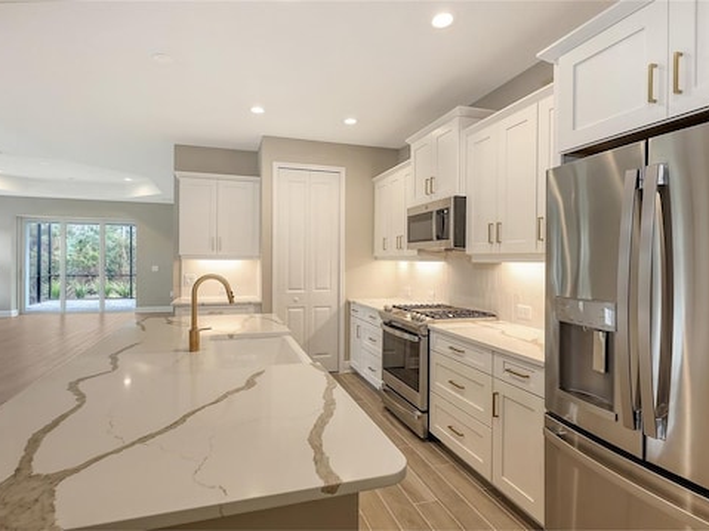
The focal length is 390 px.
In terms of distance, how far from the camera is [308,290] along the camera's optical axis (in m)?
4.55

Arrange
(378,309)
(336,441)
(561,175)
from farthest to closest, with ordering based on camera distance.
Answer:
(378,309) > (561,175) > (336,441)

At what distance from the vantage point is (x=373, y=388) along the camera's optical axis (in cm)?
414

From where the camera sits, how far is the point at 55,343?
5866 millimetres

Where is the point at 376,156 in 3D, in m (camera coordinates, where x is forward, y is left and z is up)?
(4.87, -0.26, 1.35)

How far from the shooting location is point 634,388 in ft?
4.49

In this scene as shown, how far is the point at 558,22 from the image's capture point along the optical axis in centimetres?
237

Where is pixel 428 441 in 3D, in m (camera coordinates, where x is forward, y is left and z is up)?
(2.98, -0.55, -1.32)

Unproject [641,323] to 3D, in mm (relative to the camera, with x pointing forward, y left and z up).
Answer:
(1328, -933, -188)

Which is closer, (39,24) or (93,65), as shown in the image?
(39,24)

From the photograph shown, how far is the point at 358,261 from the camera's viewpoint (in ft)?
15.6

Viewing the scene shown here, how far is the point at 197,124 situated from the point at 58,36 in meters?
1.61

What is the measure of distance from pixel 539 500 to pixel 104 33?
363 centimetres

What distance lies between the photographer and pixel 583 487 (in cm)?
162

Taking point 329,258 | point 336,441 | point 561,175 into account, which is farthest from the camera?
point 329,258

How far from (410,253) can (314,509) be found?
10.6 feet

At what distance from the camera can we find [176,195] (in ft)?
14.6

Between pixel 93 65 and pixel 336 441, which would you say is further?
pixel 93 65

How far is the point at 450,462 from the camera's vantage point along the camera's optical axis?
8.84 ft

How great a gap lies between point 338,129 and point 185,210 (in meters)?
1.94

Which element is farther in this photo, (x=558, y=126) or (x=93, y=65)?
(x=93, y=65)

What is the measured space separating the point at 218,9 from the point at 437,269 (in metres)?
2.86

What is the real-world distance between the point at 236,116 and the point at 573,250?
129 inches
